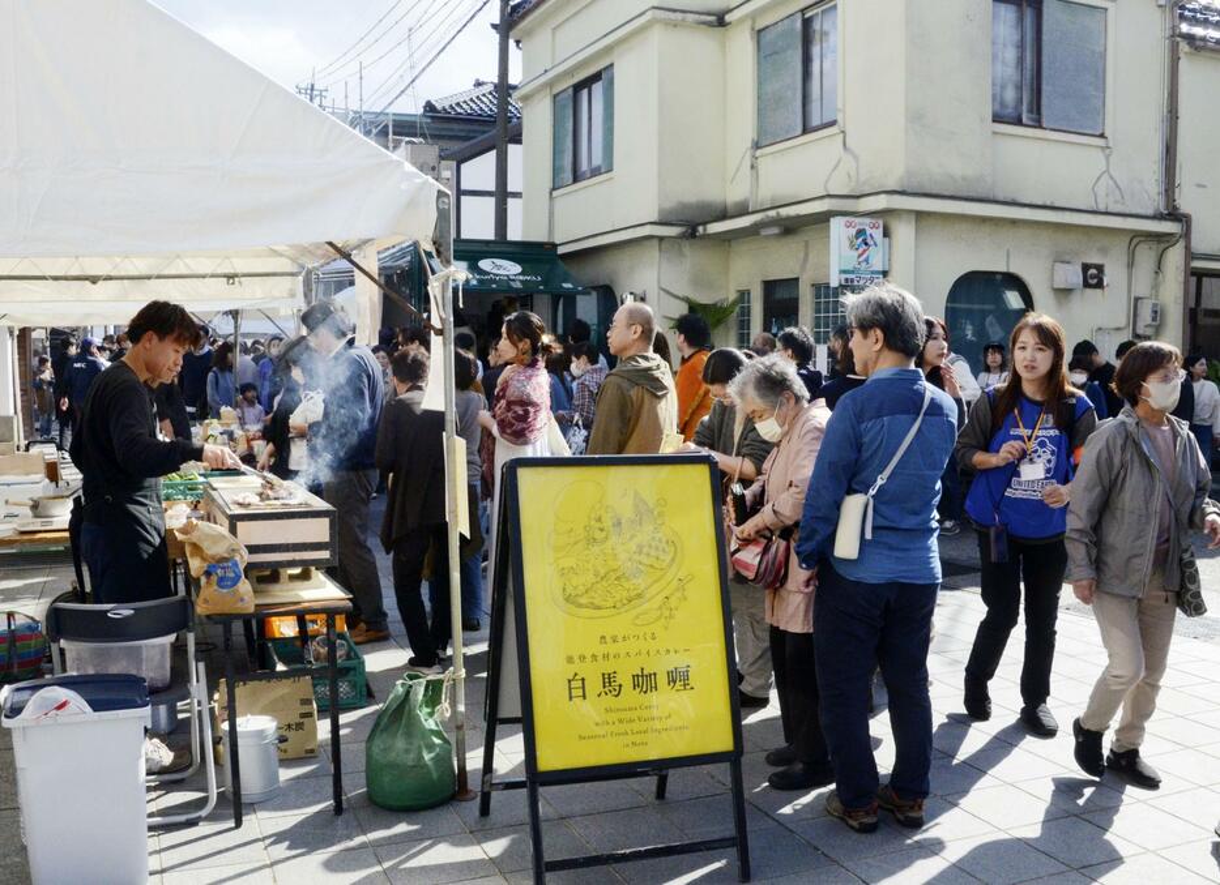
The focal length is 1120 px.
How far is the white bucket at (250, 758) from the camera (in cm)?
466.0
